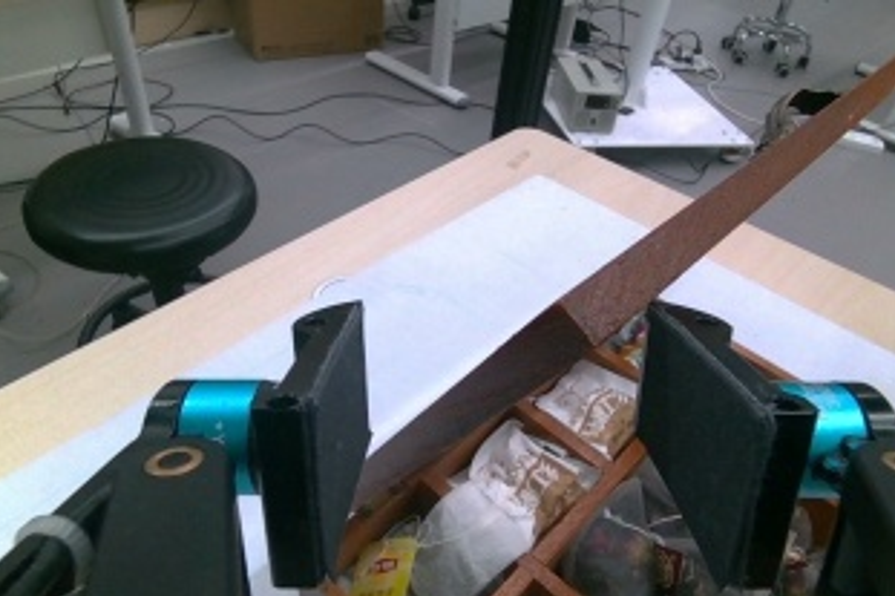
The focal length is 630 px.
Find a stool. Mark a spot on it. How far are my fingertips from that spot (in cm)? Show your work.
Where the fingertips would meet: pixel (502, 386), depth ≈ 11.4 cm
Stool: pixel (139, 202), depth ≈ 87.2 cm
Forward = object depth - fingertip depth = 87.2 - 11.4 = 75.8 cm
Right of the fingertips ≈ -44.4 cm
Down from the fingertips ≈ -20.8 cm
Total distance = √(forward² + right² + down²) = √(75.8² + (-44.4)² + (-20.8)²) = 90.3 cm
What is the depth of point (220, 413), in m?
0.08
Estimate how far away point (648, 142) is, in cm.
193.9
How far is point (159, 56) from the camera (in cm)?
223.3
